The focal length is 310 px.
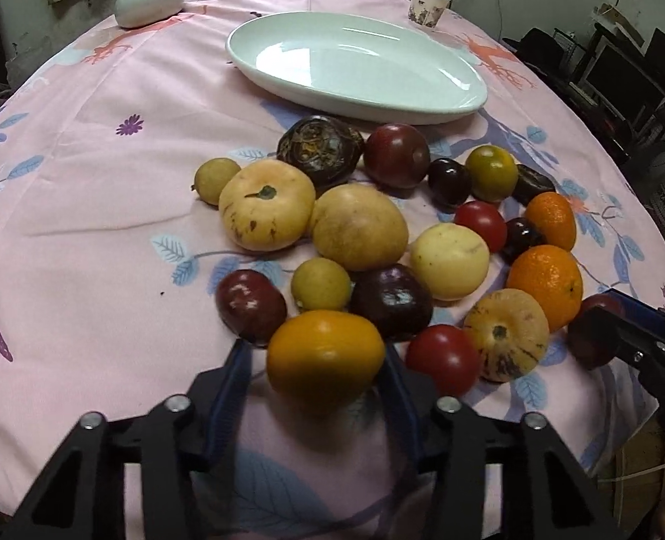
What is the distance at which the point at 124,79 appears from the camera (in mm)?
218

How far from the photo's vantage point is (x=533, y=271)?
0.127 meters

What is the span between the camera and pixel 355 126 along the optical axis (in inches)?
7.98

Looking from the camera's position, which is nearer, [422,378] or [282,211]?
[422,378]

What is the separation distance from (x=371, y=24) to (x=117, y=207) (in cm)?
36.3

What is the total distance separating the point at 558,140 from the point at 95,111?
1.642 ft

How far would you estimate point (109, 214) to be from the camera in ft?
0.469

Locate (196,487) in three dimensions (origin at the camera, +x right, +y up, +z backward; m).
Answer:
(-0.046, -0.077, -0.080)

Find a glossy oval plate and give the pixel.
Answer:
(437, 105)

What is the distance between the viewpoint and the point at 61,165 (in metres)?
0.155

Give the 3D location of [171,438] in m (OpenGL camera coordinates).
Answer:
(-0.038, -0.041, -0.059)

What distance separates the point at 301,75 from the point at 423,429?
274mm

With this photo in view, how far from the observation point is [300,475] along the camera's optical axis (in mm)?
89

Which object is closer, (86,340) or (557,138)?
(86,340)

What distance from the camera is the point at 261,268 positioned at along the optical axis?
141 mm

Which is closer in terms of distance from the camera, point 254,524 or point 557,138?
point 254,524

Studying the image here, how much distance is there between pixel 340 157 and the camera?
15.5 centimetres

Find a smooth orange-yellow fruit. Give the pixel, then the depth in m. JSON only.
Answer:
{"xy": [326, 352], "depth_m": 0.094}

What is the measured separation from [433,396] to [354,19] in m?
0.416

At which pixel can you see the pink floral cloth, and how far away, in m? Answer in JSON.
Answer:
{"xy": [63, 250], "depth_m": 0.126}
